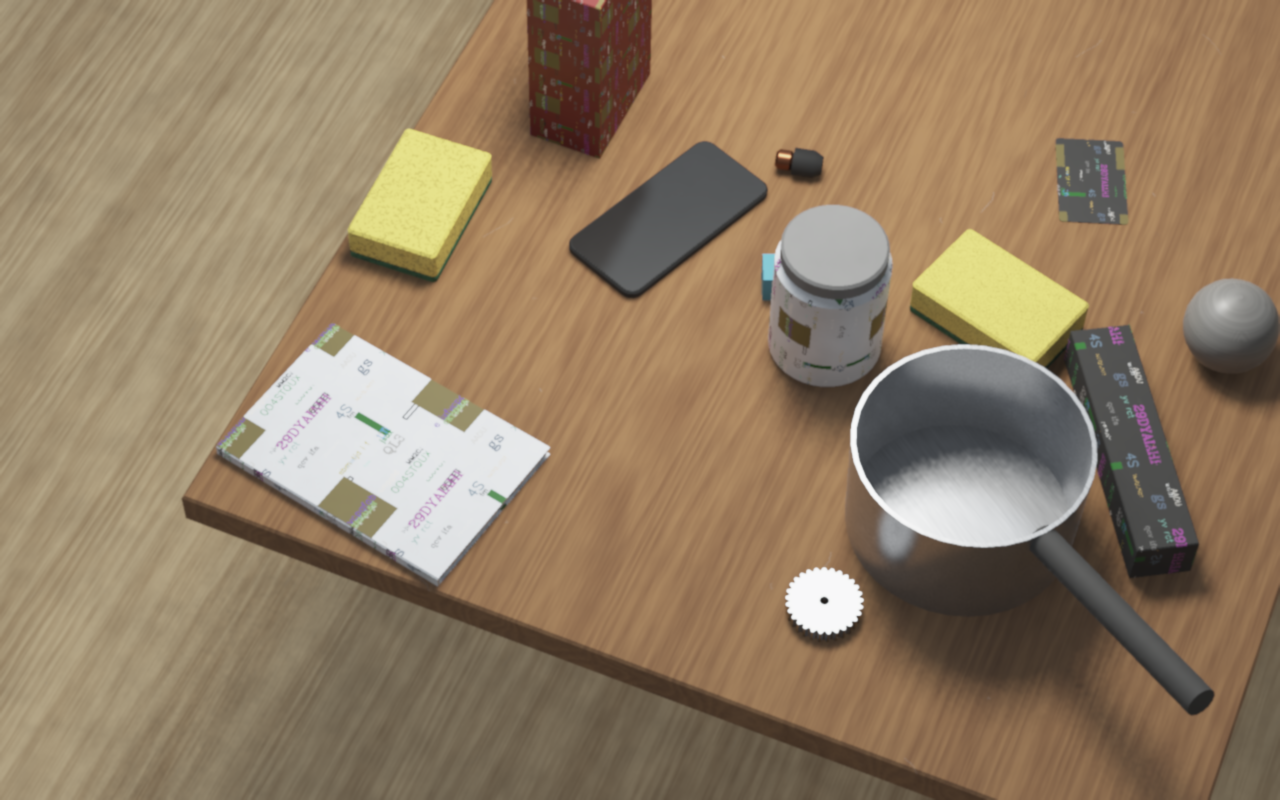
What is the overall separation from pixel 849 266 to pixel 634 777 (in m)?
0.84

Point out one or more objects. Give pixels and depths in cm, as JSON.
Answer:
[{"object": "gear", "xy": [823, 605], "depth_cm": 190.3}, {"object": "ball", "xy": [1231, 326], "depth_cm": 198.7}]

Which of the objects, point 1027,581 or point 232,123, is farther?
point 232,123

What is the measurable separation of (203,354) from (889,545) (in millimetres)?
1229

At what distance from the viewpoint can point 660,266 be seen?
2.08 m

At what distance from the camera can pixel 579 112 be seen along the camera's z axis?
83.42 inches

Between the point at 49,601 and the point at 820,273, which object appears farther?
the point at 49,601

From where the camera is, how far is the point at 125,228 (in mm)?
3017

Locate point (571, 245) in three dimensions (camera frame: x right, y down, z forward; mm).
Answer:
(-53, -119, 2092)

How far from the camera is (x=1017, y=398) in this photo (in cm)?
195.9

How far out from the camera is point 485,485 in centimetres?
196.0

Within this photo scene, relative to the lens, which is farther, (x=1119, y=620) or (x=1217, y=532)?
(x=1217, y=532)

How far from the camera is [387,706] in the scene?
2.67 metres

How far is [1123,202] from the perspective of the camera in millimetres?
2134

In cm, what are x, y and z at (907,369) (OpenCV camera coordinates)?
(19.0, -2.2, 193.3)

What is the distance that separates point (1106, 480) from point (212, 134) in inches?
57.02

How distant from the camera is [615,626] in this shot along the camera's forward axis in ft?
6.25

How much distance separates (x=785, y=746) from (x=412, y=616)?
1.302 ft
